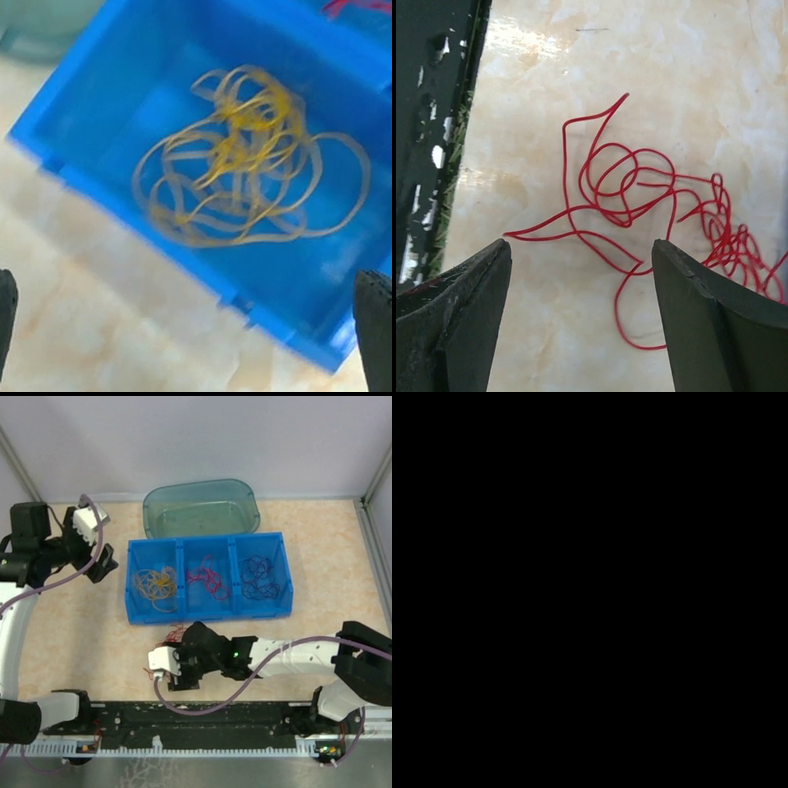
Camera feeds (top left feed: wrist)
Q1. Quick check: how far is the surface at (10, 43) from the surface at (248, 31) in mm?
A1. 161mm

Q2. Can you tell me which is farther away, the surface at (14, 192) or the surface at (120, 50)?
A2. the surface at (14, 192)

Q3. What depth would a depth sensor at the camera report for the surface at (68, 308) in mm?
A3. 438mm

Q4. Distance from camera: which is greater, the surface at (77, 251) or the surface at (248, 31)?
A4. the surface at (77, 251)

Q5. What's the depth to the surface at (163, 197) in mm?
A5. 434mm

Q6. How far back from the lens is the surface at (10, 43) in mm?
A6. 394mm

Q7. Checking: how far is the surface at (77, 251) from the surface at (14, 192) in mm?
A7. 72mm

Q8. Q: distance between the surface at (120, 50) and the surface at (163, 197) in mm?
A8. 114mm

